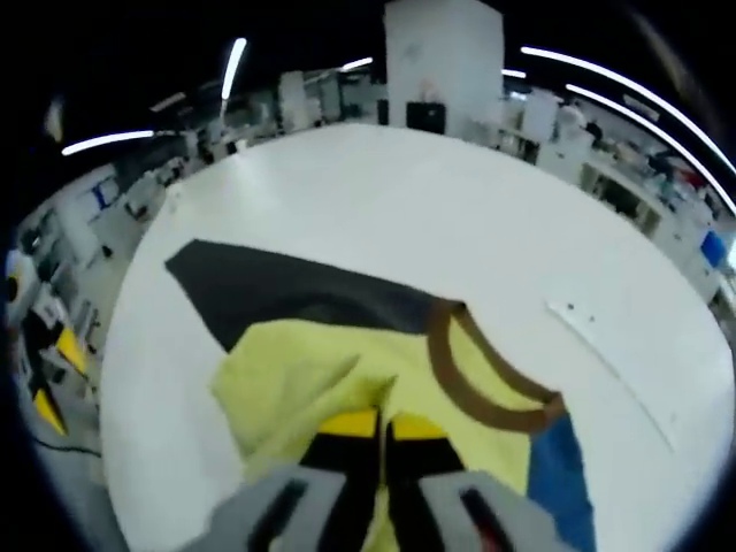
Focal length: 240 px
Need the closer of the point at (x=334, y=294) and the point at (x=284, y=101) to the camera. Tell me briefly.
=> The point at (x=334, y=294) is closest.
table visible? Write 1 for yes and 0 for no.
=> 1
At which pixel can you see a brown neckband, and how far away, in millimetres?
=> (x=478, y=380), 169 mm
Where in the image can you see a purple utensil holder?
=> I can't spot any purple utensil holder.
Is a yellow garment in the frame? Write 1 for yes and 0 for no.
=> 1
